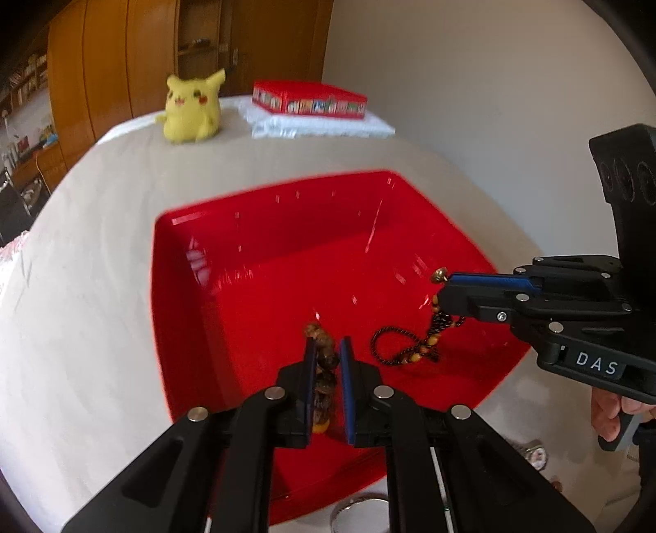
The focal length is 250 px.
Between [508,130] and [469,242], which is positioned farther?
[508,130]

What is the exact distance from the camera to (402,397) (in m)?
0.073

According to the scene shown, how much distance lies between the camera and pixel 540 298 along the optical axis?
3.34 inches

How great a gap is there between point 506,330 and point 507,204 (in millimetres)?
965

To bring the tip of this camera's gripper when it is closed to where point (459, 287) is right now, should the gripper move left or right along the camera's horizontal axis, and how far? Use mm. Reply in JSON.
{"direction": "right", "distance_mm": 69}

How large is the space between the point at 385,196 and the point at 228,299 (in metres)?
0.201

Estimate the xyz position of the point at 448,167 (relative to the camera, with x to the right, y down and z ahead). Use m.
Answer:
(0.273, -0.252, 0.484)

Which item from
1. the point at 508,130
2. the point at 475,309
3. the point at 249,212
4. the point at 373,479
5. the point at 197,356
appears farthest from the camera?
the point at 508,130

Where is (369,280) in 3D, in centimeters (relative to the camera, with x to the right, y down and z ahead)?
(4.0, 0.2, 24.1)

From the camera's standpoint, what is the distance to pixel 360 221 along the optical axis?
291 millimetres

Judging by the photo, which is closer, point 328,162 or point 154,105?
point 328,162

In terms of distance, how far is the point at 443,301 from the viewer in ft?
0.419

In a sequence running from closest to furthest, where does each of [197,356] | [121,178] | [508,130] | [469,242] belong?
[197,356]
[469,242]
[121,178]
[508,130]

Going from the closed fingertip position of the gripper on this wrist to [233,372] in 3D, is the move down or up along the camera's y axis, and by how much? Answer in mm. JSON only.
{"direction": "down", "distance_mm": 35}

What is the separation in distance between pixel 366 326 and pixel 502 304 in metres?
0.125

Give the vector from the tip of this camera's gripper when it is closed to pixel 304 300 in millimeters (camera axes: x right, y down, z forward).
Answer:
(-20, -16, 87)

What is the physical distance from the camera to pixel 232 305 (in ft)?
0.674

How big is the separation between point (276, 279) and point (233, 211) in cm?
7.4

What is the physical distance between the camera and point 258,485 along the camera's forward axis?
0.135ft

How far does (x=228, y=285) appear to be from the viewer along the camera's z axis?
21.6 centimetres

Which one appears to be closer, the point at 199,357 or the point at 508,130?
the point at 199,357

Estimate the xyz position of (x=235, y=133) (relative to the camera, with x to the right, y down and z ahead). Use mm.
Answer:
(-198, -312, 448)

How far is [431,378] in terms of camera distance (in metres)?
0.185

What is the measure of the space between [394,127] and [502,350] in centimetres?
157.1

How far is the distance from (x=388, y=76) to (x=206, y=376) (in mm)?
1778

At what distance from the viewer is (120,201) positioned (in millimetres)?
274

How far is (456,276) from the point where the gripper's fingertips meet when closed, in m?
0.084
